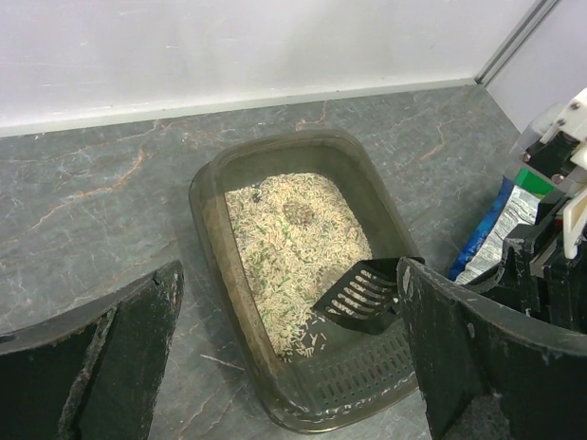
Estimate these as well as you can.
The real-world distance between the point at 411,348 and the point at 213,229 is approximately 32.3 centimeters.
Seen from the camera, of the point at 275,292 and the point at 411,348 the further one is the point at 275,292.
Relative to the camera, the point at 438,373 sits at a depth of 10.7 centimeters.
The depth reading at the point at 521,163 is 20.0 centimeters.
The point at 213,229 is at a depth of 42.5 centimeters.
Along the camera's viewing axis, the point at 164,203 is 52.0 centimeters out.
